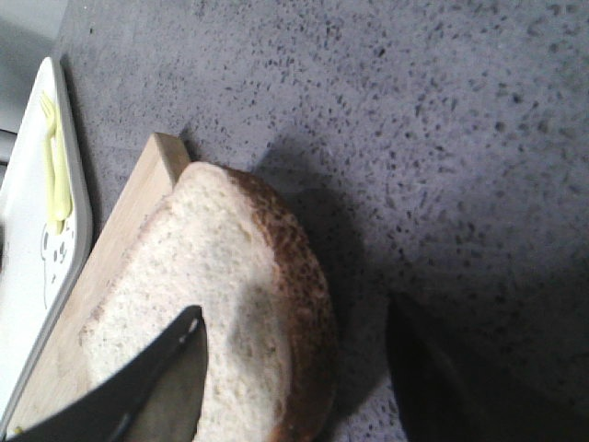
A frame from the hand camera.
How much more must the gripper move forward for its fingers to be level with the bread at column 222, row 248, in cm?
3.1 cm
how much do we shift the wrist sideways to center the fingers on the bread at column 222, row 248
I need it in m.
Left: 0.025 m
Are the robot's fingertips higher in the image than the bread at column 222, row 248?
No
